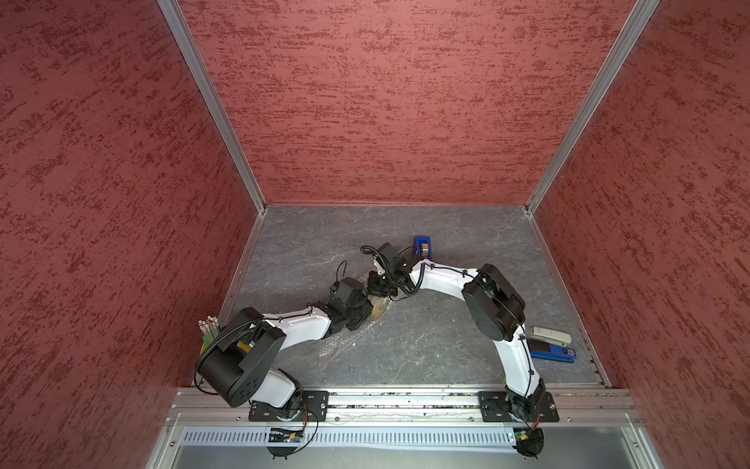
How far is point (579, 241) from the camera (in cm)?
97.3
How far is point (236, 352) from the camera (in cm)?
46.7
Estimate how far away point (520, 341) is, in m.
0.589
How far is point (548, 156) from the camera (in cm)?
108.1
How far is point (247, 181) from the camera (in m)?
1.156
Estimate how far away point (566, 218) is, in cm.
104.5
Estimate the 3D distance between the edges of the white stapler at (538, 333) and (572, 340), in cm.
9.2
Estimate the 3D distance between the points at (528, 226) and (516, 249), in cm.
15.7
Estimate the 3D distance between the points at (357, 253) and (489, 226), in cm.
55.4
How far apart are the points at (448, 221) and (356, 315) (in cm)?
59.6
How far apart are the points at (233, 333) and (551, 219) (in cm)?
116.6
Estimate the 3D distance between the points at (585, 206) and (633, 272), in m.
0.271
